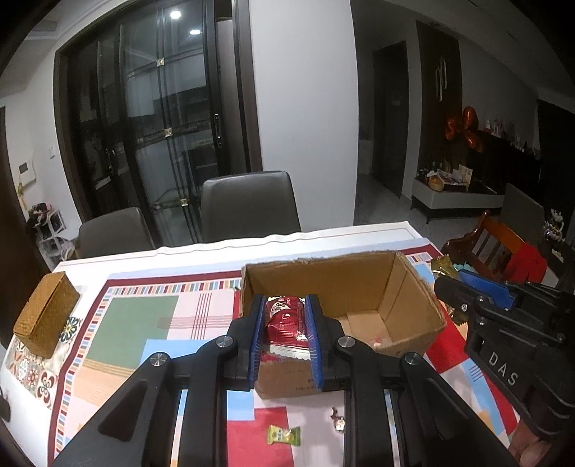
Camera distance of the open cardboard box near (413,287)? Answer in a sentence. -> The distance between the lens and the open cardboard box near (413,287) is 26.5 cm.
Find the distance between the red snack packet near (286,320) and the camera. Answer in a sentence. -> From where the picture was taken, the red snack packet near (286,320) is about 11.6 cm away.
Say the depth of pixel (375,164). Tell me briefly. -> The depth of pixel (375,164) is 312.8 cm.
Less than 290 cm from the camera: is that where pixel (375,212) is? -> Yes.
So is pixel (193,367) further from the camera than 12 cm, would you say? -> No.
